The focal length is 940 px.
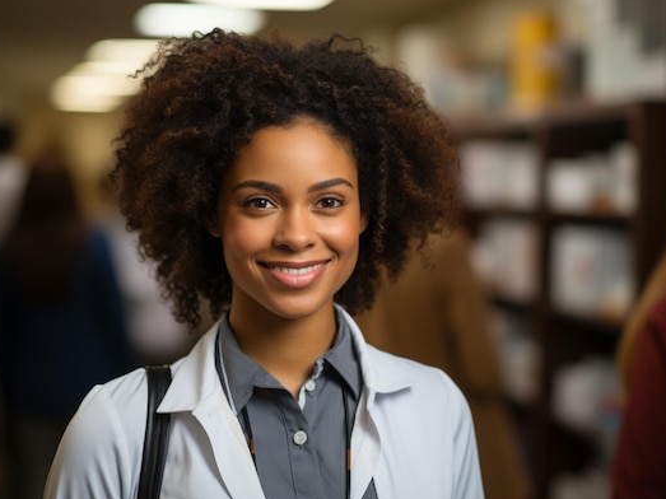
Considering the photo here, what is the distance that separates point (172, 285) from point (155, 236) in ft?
0.34

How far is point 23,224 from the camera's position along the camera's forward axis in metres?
2.93

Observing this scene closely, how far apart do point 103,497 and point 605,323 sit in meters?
2.63

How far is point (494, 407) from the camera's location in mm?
2570

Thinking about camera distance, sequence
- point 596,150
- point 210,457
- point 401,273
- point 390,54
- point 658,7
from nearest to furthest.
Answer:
point 210,457, point 401,273, point 658,7, point 596,150, point 390,54

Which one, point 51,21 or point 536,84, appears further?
point 51,21

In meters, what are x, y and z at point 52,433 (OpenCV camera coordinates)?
(-0.91, 0.59, 3.02)

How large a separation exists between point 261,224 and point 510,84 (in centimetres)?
410

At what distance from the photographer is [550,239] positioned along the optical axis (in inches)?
150

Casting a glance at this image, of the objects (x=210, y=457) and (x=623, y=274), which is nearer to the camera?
(x=210, y=457)

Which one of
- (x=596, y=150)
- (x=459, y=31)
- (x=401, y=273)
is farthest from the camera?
(x=459, y=31)

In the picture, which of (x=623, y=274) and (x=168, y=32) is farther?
(x=168, y=32)

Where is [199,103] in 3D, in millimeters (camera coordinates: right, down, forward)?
(-154, -168, 1077)

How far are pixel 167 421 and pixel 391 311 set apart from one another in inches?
56.7

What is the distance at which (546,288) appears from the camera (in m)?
3.80

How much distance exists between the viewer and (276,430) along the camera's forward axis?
1.06 metres

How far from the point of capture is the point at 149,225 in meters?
1.11

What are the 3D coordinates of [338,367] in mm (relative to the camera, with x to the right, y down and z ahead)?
(6, 139, 1109)

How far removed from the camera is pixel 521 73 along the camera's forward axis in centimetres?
421

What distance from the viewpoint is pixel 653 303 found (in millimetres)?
1875

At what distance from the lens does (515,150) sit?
4.30 meters

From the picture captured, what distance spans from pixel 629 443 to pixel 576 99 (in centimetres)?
208

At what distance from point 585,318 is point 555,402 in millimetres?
446
